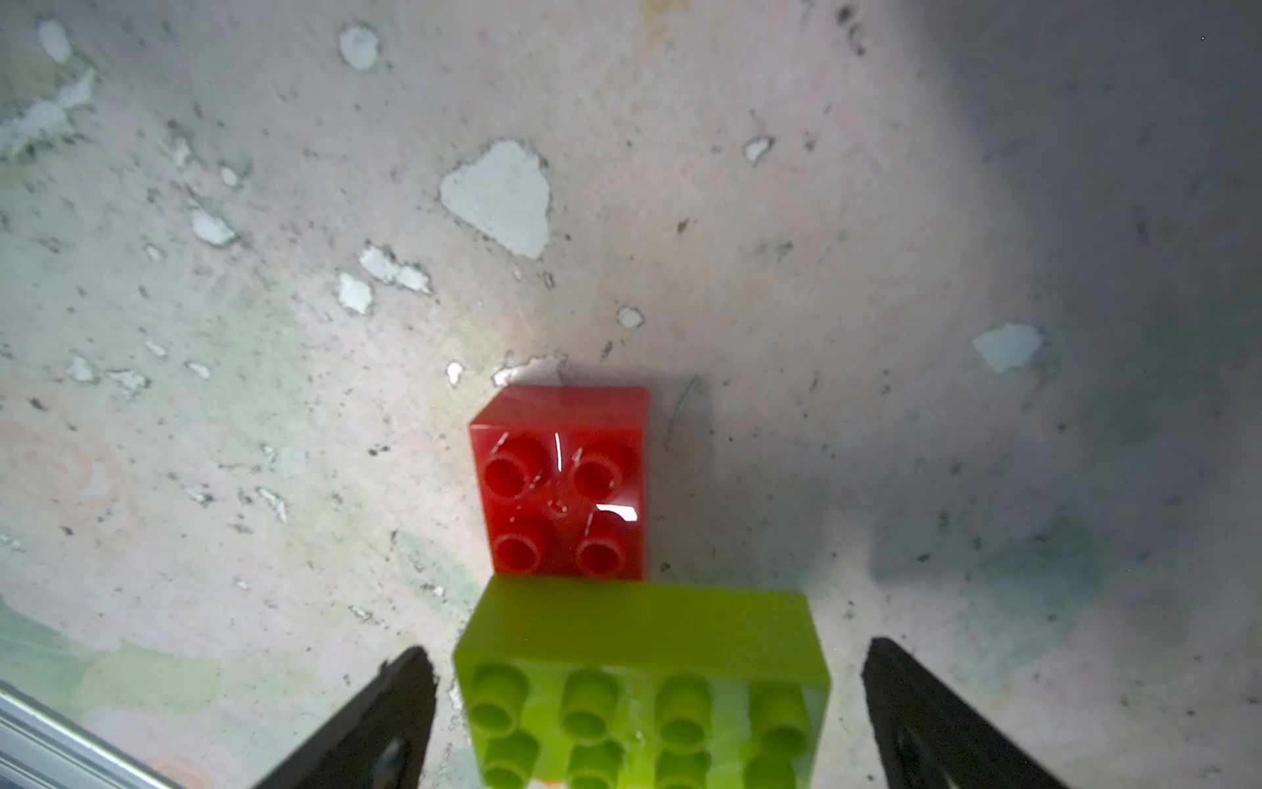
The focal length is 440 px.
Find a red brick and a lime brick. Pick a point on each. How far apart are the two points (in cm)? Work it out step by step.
Red brick: at (564, 485), depth ≈ 8.4 cm
Lime brick: at (641, 682), depth ≈ 7.8 cm
Gap across the image ≈ 3.4 cm
Depth gap = 8.4 - 7.8 = 0.6 cm
Distance = √(gap across the image² + depth gap²) = √(3.4² + 0.6²) = 3.5 cm
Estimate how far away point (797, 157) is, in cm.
7.8
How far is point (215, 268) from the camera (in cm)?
9.3
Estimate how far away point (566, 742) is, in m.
0.084
